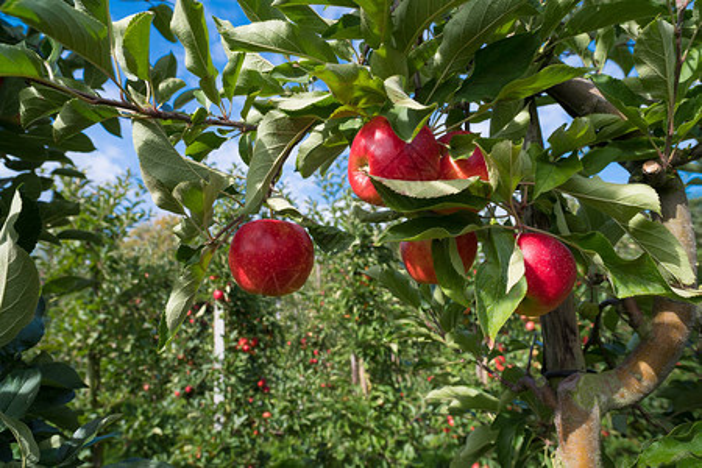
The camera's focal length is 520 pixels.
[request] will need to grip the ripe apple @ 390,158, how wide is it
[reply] 7 centimetres.
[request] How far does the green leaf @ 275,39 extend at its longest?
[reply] 10 centimetres.
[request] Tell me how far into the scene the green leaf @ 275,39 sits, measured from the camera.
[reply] 42 centimetres.
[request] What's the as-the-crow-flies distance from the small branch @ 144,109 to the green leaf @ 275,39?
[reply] 16 centimetres.
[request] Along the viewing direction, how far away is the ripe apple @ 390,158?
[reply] 40 centimetres.
